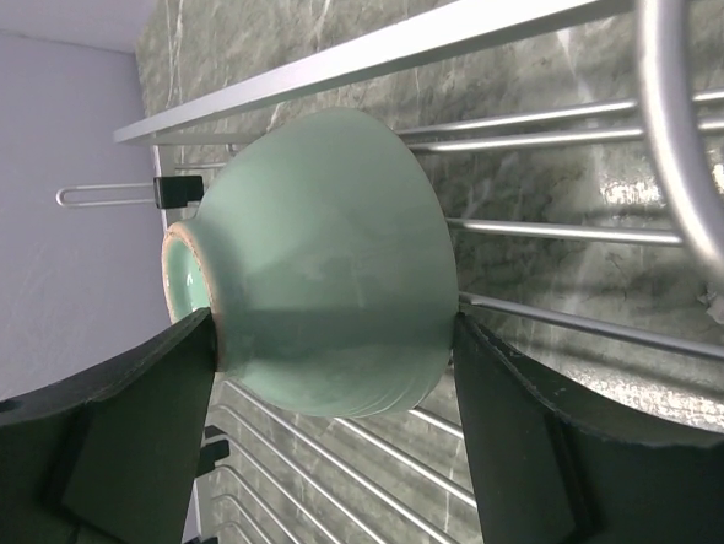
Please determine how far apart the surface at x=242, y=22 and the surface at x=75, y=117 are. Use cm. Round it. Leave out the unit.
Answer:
31
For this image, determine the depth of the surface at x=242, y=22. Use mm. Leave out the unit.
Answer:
322
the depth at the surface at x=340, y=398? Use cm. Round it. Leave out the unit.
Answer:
14
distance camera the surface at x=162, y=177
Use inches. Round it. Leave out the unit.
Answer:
11
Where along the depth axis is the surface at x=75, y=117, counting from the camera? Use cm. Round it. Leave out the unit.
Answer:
52
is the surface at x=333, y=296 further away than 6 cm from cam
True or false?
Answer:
true
